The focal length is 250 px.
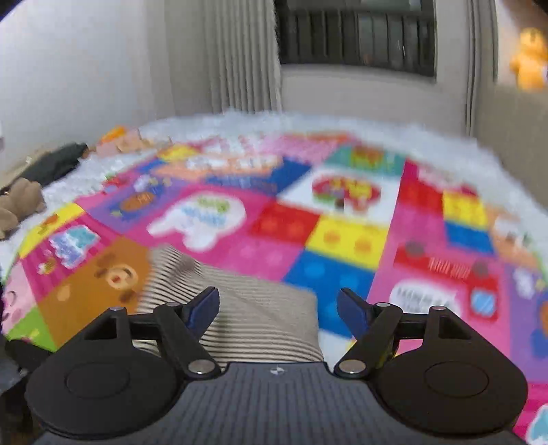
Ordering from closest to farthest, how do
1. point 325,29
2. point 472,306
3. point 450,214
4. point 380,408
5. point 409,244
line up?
point 380,408 < point 472,306 < point 409,244 < point 450,214 < point 325,29

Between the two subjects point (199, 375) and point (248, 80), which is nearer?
point (199, 375)

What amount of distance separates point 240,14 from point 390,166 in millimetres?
1927

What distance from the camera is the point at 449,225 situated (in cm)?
35.0

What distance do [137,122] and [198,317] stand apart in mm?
1762

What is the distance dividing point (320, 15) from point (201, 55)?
1059mm

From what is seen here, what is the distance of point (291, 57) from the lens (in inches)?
69.16

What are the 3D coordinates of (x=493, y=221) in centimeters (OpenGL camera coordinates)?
(40.4, 2.0, -35.1)

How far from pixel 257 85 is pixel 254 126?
1173 millimetres

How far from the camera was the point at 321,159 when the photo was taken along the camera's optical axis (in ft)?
1.934

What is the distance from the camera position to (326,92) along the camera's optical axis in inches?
69.35

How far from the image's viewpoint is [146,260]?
0.323m

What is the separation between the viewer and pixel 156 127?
1.189m

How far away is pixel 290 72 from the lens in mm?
1773

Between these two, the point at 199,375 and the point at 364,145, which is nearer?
the point at 199,375

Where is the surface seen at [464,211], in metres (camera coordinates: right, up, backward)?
(0.349, 0.039, -0.381)

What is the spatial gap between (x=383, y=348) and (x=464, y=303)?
253 mm

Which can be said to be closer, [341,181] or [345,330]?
[345,330]

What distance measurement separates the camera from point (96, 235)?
1.266 ft

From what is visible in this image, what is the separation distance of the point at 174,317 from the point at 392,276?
0.850 ft

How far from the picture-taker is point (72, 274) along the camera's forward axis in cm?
30.0

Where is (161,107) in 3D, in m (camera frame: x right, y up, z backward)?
(-0.832, 0.905, -1.557)

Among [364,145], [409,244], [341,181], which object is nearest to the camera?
[409,244]
